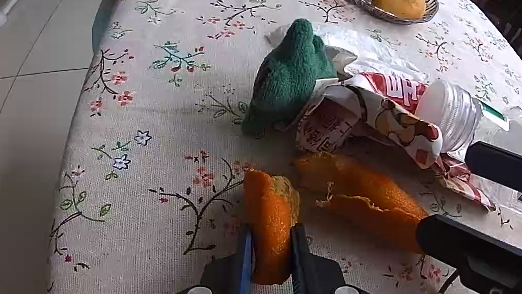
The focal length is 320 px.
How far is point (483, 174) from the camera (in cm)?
13.6
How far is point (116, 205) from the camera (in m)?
0.134
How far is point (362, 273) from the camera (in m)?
0.139
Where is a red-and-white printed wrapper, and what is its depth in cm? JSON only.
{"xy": [375, 100], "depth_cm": 13.3}
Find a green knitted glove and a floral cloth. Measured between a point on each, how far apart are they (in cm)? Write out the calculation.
Green knitted glove: pixel (290, 71), depth ≈ 13.9 cm
Floral cloth: pixel (157, 158), depth ≈ 15.3 cm
Difference across the image ≈ 7.7 cm
Depth difference = 15.3 - 13.9 = 1.4 cm
Straight-line distance = sqrt(difference across the image^2 + depth difference^2) = sqrt(7.7^2 + 1.4^2) = 7.8 cm
